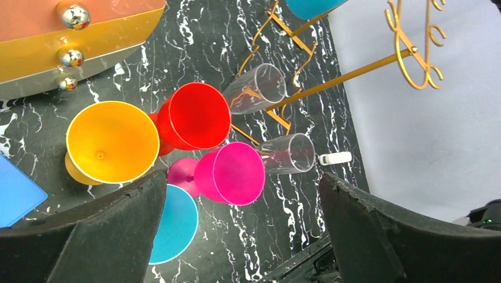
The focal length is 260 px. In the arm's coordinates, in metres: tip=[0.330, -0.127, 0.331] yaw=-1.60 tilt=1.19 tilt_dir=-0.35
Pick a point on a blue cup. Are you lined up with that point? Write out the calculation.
Blue cup: at (178, 226)
Going straight down, the gripper lands at: (119, 187)
Offset right in the picture ≈ 0.040 m
Offset up in the picture ≈ -0.049 m
Picture right, in the arm's axes = (cos(yaw), sin(yaw)) = (cos(-1.60), sin(-1.60)) = (-0.029, -1.000)
Picture up, in the arm's axes = (-sin(yaw), cos(yaw)) = (1.000, -0.029)
Move = offset right × picture right + offset up × picture up = 0.040 × (-0.029, -1.000) + (-0.049) × (1.000, -0.029) = (-0.050, -0.039) m
New position = tip + move = (0.330, -0.127) + (-0.050, -0.039) = (0.280, -0.166) m
Length of the move = √((-0.050)² + (-0.039)²) = 0.063 m
Lined up (within 0.02 m)? 0.063 ≥ 0.02, so no
